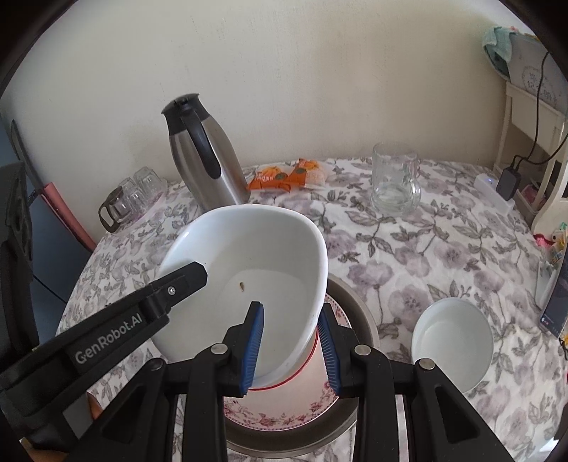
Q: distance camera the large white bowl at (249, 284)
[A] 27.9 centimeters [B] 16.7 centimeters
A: [B] 16.7 centimeters
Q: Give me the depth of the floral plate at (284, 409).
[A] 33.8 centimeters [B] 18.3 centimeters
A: [B] 18.3 centimeters
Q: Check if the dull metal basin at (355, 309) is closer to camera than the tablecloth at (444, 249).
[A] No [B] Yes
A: [B] Yes
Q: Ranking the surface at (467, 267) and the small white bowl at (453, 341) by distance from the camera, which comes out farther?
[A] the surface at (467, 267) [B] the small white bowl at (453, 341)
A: [A] the surface at (467, 267)
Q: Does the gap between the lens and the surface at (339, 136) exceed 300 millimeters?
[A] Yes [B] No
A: [A] Yes
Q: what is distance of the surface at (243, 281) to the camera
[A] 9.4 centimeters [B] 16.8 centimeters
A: [B] 16.8 centimeters
